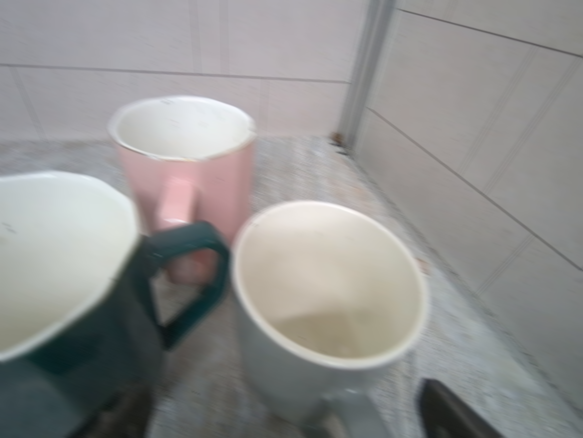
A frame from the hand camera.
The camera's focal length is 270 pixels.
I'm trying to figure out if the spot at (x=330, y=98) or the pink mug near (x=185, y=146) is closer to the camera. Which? The pink mug near (x=185, y=146) sits closer.
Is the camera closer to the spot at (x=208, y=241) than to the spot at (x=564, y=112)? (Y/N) Y.
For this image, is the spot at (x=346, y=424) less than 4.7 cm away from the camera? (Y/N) N.
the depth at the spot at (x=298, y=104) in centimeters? Maybe 46.5 cm.
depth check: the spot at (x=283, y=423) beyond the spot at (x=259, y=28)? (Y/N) N.
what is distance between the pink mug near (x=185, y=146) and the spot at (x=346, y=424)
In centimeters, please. That's roughly 17.9 cm.
